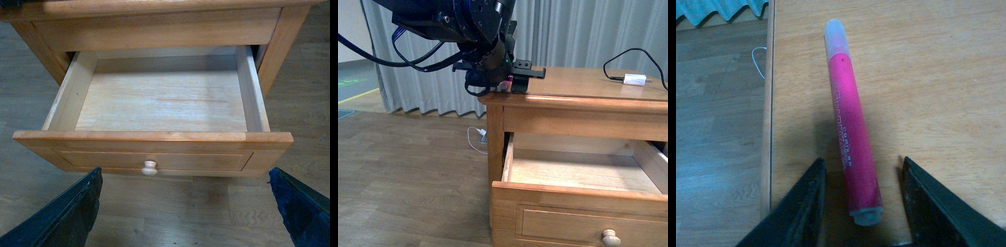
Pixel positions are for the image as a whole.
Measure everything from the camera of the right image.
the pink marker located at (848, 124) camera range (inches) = 4.2
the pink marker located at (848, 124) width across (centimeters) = 1.5
